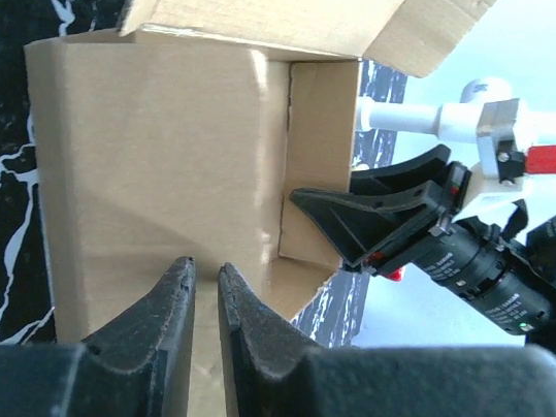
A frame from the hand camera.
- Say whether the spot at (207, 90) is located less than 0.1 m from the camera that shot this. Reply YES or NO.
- NO
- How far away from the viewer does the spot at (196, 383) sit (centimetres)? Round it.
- That's 16 cm.
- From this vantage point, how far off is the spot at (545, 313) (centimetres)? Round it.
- About 36 cm.
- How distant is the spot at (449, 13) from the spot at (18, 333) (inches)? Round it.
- It's about 14 in.
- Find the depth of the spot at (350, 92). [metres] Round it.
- Approximately 0.37 m.
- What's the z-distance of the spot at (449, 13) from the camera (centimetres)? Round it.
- Depth: 34 cm.
